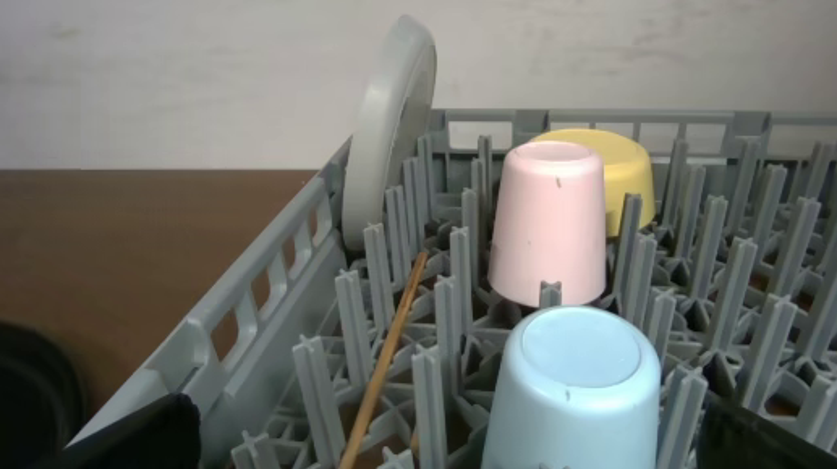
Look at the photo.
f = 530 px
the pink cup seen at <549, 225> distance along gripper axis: 8 in.
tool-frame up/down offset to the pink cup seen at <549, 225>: Down by 2 in.
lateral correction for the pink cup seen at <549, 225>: Right.
